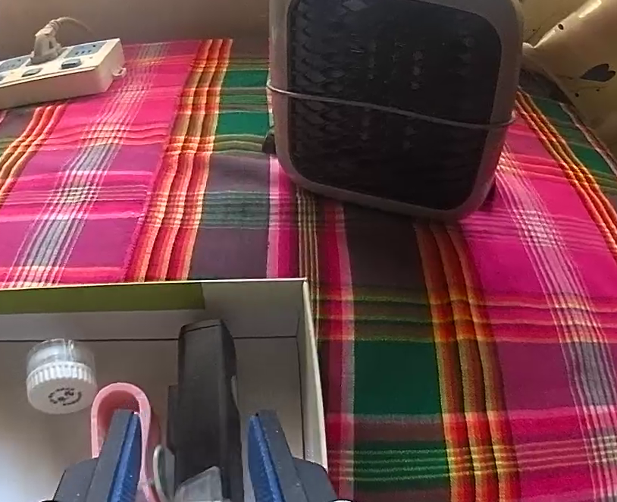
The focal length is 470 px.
Input: Say which is more distant from the camera: point (137, 239) or point (295, 366).
Output: point (137, 239)
Input: Say which is more distant from the camera: point (562, 161) or point (45, 176).
Output: point (562, 161)
Input: Say which is more distant from the camera: point (248, 195) or point (524, 9).
Output: point (524, 9)
